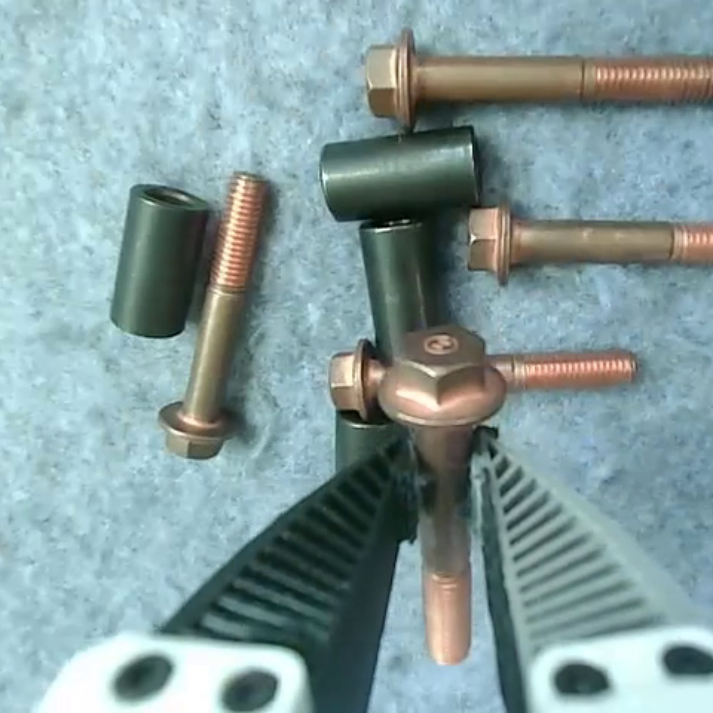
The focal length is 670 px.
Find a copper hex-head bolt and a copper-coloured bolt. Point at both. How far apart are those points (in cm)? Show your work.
Copper hex-head bolt: at (404, 80), depth ≈ 14.0 cm
Copper-coloured bolt: at (357, 372), depth ≈ 16.4 cm
Gap across the image ≈ 6.3 cm
Depth gap = 16.4 − 14.0 = 2.4 cm
Straight-line distance = √(gap across the image² + depth gap²) = √(6.3² + 2.4²) = 6.7 cm
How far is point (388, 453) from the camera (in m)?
0.12
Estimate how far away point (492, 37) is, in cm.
14.9
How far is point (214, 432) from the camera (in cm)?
17.8
